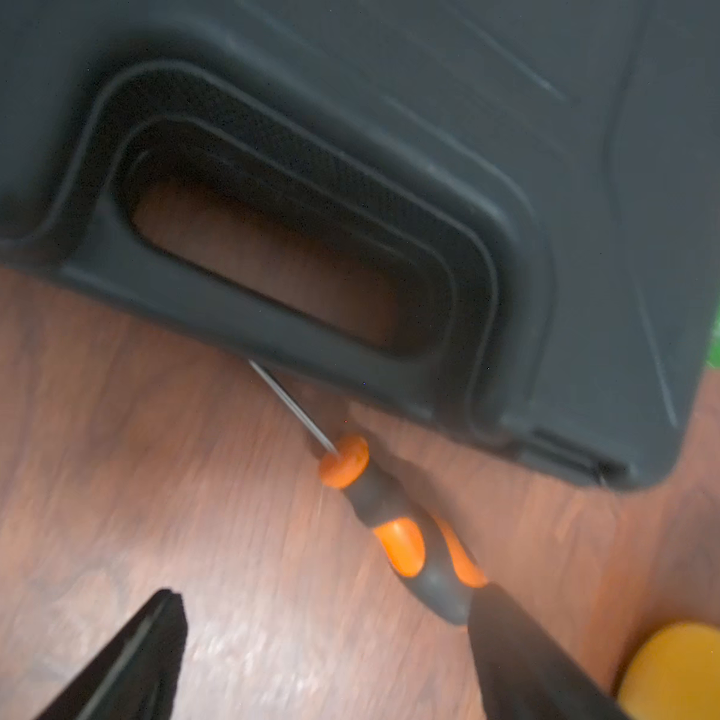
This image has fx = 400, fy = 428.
(1) If the hand keeps moving straight where it points, how far until the fingertips are level with the handle at (393,530), in inches? Number only.
Solution: 1.5
(2) If the hand keeps moving straight where it points, how far until the fingertips are level with the black tool case at (387,125), in inches? Number only.
Solution: 1.2
(3) For the fingers to point straight at the black tool case at (387,125), how much horizontal and vertical travel is needed, in inches? Number only. Positive means right and up.
Solution: (0.4, 3.7)
(4) how much do we shift the wrist sideways to center the fingers on the handle at (393,530)
Use inches. Number only. Use signs: + is right.
Solution: 0.8
